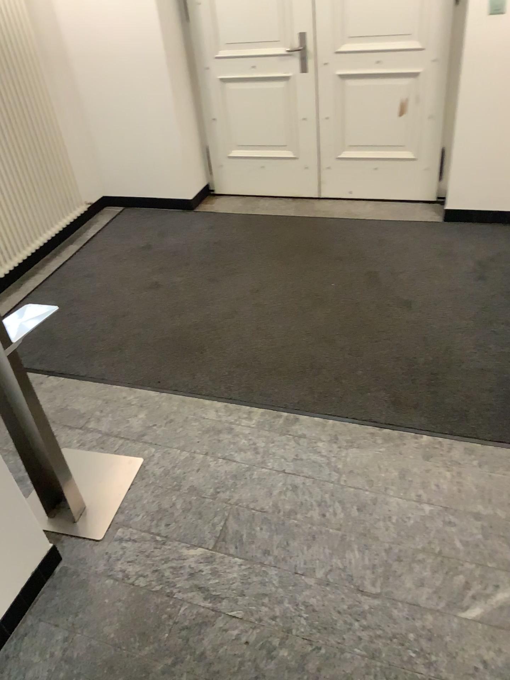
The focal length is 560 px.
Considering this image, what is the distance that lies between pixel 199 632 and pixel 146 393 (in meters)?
1.22

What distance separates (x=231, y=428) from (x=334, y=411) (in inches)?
18.6

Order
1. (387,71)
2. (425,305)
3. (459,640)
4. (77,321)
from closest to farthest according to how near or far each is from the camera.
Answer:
1. (459,640)
2. (425,305)
3. (77,321)
4. (387,71)

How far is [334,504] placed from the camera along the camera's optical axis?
2154 millimetres

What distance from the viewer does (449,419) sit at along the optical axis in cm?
242

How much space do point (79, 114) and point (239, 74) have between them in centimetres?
121

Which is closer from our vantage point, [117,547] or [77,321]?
[117,547]

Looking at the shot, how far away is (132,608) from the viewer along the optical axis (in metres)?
1.89

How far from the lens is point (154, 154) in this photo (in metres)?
4.30

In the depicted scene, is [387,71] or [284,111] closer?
[387,71]

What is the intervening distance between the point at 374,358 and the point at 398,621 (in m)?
1.30

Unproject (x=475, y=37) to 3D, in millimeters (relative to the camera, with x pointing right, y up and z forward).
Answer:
(1258, 1677, 3201)

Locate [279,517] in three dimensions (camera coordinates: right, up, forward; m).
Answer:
(0.09, -0.70, 2.13)

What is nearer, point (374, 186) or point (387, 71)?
point (387, 71)

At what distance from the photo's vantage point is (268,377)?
277 cm

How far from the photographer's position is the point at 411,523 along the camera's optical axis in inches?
80.7

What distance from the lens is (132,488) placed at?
2305mm

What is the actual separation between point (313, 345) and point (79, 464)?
4.20ft

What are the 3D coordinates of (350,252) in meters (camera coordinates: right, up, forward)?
(0.63, 0.52, 3.68)

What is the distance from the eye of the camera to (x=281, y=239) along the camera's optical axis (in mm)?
3926

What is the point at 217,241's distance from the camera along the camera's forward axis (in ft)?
13.1

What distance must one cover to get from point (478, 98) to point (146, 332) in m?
2.39

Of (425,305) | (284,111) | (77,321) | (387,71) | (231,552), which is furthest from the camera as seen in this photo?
(284,111)
